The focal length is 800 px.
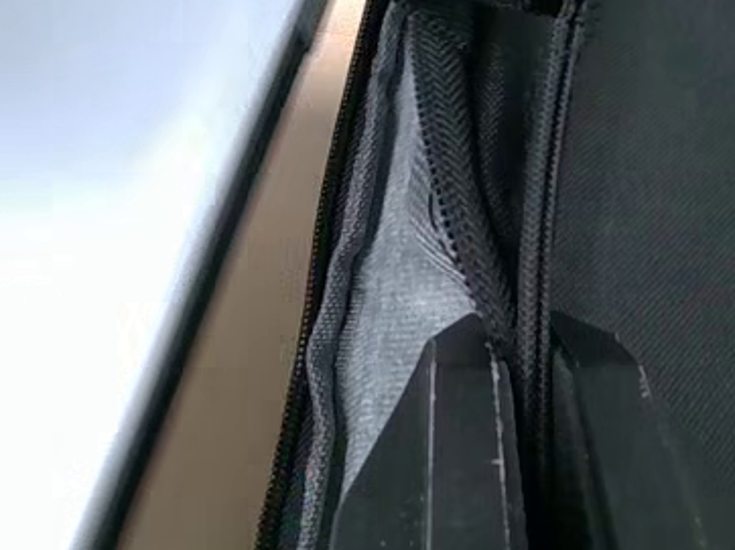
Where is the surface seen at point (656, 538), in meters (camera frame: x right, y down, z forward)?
(0.022, 0.020, 0.058)

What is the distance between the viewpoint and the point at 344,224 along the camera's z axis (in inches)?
4.39

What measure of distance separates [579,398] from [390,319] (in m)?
0.035

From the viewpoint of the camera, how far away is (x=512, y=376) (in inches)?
3.25

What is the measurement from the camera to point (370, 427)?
97mm

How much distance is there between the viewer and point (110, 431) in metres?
0.124

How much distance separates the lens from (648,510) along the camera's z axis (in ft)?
0.196

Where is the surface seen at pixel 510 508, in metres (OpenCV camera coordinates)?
(0.011, 0.019, 0.063)

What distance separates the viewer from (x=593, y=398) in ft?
0.231

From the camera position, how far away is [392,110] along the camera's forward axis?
0.359 feet

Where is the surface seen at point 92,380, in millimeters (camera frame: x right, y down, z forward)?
(-42, 16, 128)

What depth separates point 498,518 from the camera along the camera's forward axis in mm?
62

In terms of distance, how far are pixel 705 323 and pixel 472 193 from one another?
0.051 metres

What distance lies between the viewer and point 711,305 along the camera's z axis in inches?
4.71
